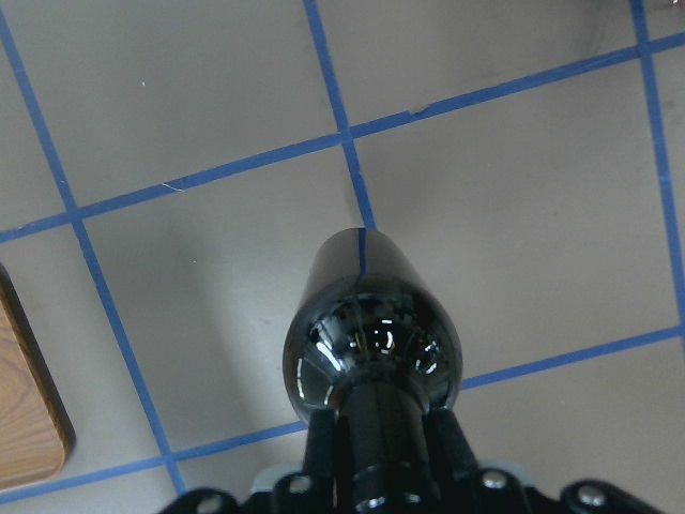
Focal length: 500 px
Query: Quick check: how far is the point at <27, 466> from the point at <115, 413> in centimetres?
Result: 10.8 cm
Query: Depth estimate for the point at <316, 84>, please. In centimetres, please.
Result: 40.1 cm
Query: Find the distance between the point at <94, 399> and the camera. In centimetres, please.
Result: 46.3 cm
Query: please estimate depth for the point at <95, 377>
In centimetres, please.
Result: 45.8 cm
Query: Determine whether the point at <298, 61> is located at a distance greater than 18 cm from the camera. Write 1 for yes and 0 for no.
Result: 1
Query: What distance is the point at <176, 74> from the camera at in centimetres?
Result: 40.2 cm
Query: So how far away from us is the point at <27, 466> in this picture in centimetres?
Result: 47.7 cm
